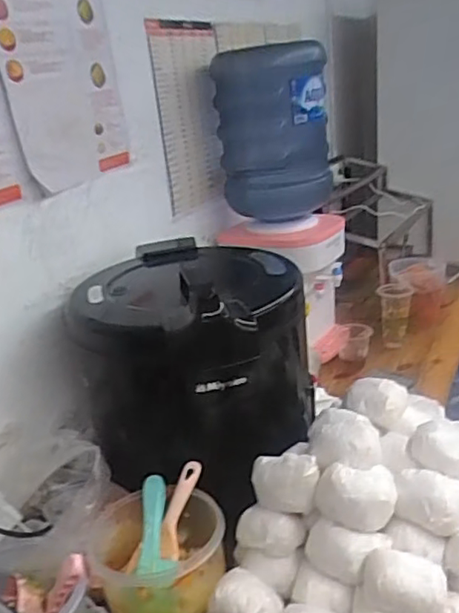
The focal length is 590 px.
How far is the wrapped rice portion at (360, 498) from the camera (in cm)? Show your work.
Edge pixels: (313, 498), (397, 498)
Actual size ≈ 10.6 cm
Apparent size = 397 − 313 = 84 px
Depth = focal length × actual size ÷ apparent size = 590 × 10.6 ÷ 84 = 74.5 cm
